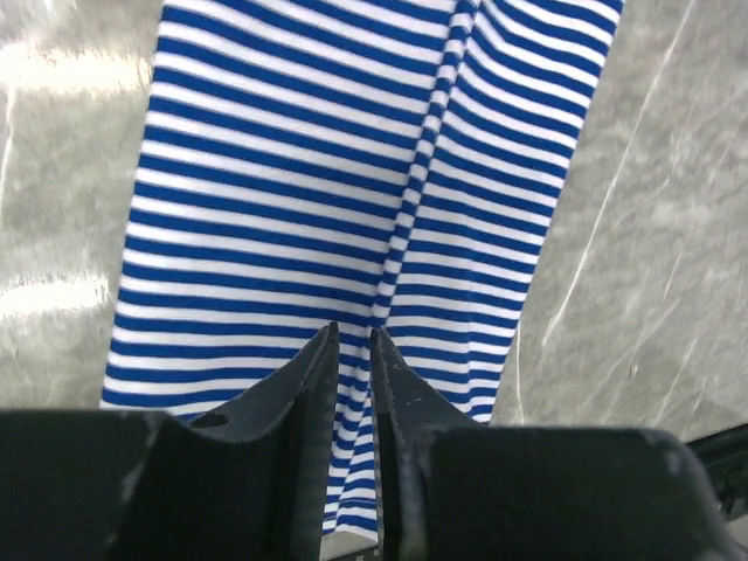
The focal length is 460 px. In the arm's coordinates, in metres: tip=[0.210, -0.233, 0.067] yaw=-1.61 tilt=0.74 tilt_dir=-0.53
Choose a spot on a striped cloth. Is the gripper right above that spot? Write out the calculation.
Striped cloth: at (354, 164)
Going straight down, the gripper lands at: (314, 300)
Offset right in the picture: about 0.017 m
Offset up in the picture: about 0.056 m
Picture right, in the arm's axes = (cos(yaw), sin(yaw)) = (cos(-1.61), sin(-1.61)) = (-0.039, -0.999)
Picture up, in the arm's axes = (-sin(yaw), cos(yaw)) = (0.999, -0.039)
Move = offset right * picture right + offset up * picture up = 0.017 * (-0.039, -0.999) + 0.056 * (0.999, -0.039) = (0.055, -0.019) m
Goal = tip + move = (0.210, -0.233) + (0.055, -0.019) = (0.265, -0.252) m
Length of the move = sqrt(0.055^2 + (-0.019)^2) = 0.058 m
Lined up (within 0.02 m)? 0.058 >= 0.02, so no
